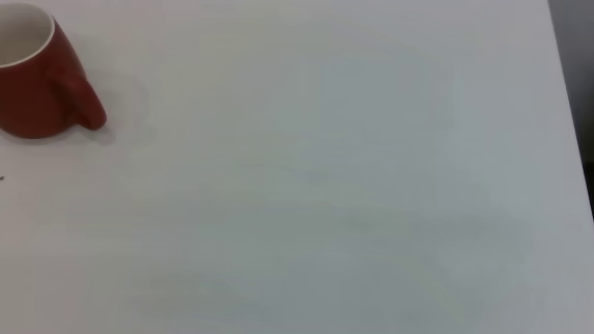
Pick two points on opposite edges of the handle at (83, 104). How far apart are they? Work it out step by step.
True size: about 6.0 cm
Opposite edges: (61, 69), (99, 128)
Size in pixels = sqrt((99 - 61)^2 + (128 - 69)^2) = 70 px
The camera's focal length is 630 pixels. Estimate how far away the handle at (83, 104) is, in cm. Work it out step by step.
Distance from the camera = focal length * true size / size in pixels = 630 * 6.0 / 70 = 54.0 cm
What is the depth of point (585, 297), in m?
0.516
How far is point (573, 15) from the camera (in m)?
0.915
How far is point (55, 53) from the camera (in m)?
0.517
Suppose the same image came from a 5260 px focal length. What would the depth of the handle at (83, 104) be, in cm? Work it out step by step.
Distance from the camera = focal length * true size / size in pixels = 5260 * 6.0 / 70 = 450.9 cm
